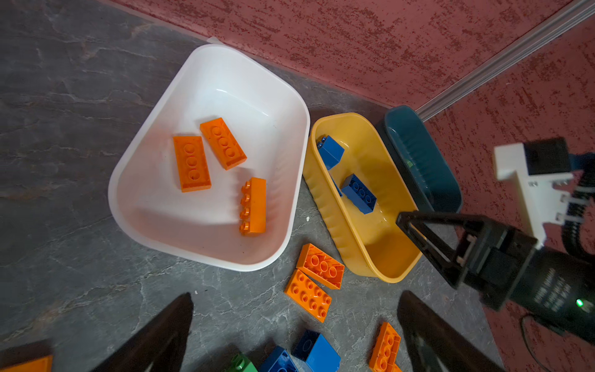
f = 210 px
Were this image turned on its side clockwise, would the orange brick at (228, 151) be shown above or below the blue brick at (354, 189)?

Above.

Seen from the camera, which direction should I sweep my arm to get from the blue brick at (354, 189) over to the orange brick at (228, 151): right or left?

Left.

If a spotlight crossed the photo starting at the right edge, would it light the white container at (187, 225) before or after lighting the centre?

After.

